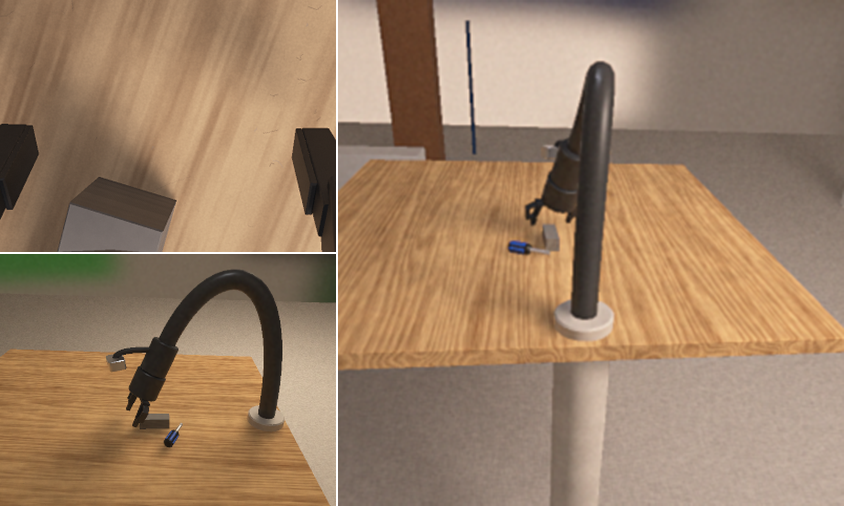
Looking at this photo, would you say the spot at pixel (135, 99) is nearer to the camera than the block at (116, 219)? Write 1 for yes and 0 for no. 0
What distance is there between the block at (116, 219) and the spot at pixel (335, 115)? 7.2 cm
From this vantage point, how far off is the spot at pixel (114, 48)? 15.2 cm
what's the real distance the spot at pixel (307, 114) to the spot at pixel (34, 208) 9.4 cm
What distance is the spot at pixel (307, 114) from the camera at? 14.6 cm
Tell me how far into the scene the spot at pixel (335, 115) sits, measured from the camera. 14.5 cm
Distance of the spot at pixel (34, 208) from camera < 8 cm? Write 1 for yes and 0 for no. 0
